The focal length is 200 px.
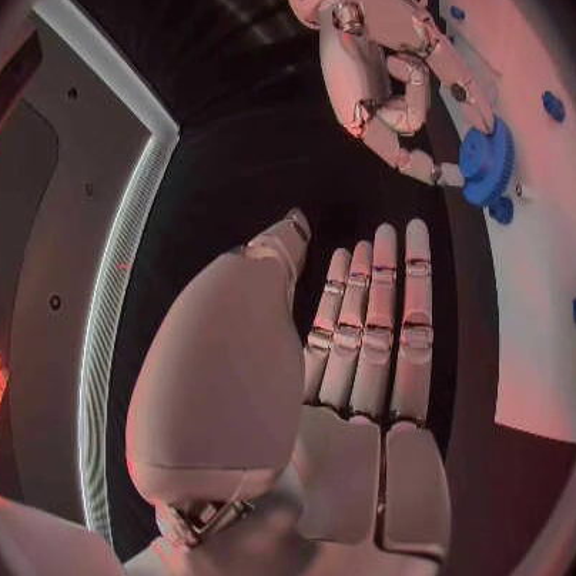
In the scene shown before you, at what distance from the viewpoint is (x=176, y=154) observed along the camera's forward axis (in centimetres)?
120.1

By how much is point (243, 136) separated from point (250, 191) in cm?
37.8

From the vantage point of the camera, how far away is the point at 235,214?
826mm

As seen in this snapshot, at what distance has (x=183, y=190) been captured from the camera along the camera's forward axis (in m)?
1.029

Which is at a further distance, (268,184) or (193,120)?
(193,120)

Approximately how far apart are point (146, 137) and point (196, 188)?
760mm

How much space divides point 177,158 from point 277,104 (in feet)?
2.623

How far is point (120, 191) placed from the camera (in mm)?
991

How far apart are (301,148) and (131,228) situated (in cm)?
119.0

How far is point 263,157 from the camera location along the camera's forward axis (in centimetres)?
86.1

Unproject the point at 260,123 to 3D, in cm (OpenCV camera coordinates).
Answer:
(-14.9, -75.2, 94.0)

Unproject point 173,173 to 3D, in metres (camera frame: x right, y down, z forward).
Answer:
(-0.812, -0.665, 1.137)

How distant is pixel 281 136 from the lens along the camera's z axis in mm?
858

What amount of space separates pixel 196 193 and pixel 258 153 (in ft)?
1.325

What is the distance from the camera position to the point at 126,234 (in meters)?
1.025

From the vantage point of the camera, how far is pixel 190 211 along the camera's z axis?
948 mm

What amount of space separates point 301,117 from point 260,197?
433 mm

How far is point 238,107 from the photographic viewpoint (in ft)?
3.490

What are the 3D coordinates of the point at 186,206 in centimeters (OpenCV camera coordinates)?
(-58.1, -38.1, 97.5)
